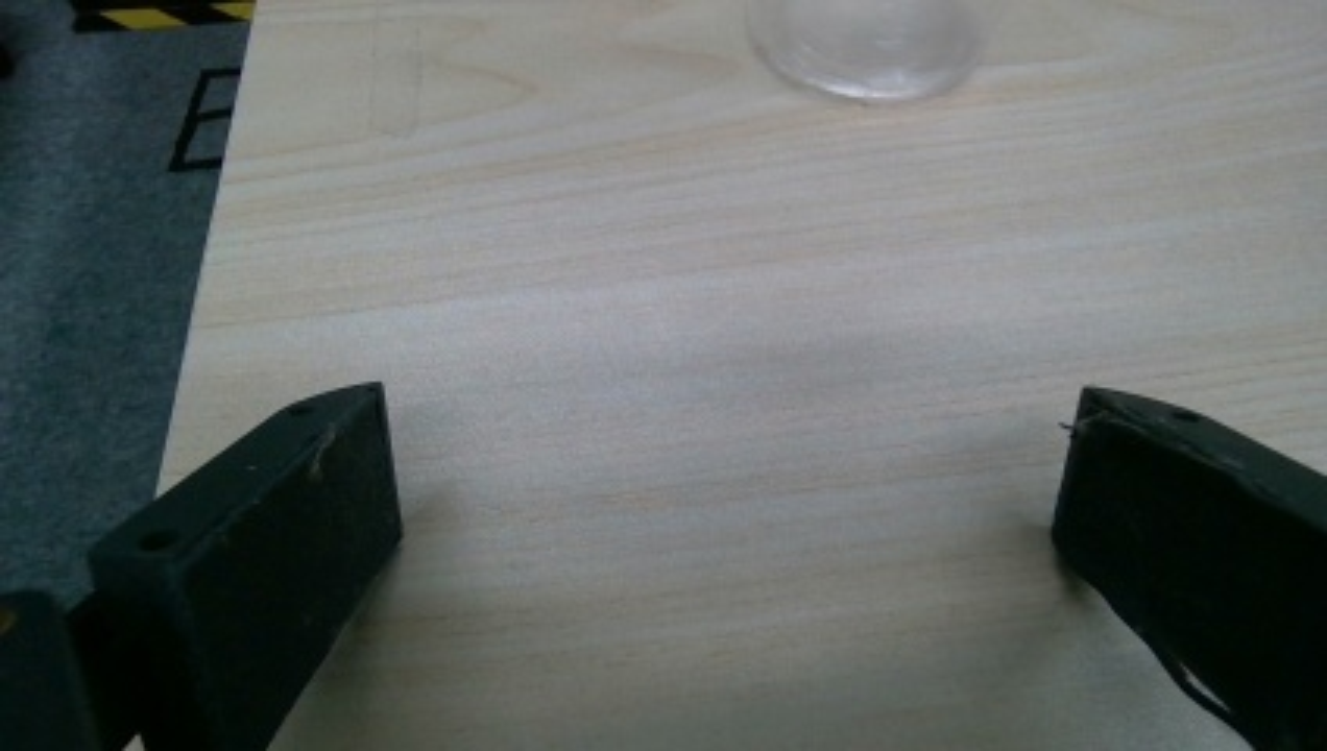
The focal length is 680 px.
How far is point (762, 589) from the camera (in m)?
0.09
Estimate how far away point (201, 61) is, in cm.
89.7
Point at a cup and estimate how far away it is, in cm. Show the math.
Pixel: (877, 51)
Opposite edges: (758, 51), (981, 51)
Size in the image = 981 − 758 = 223 px
True size ≈ 4.6 cm
Distance = focal length × true size / size in the image = 680 × 4.6 / 223 = 14.0 cm
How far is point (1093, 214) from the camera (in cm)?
12.3
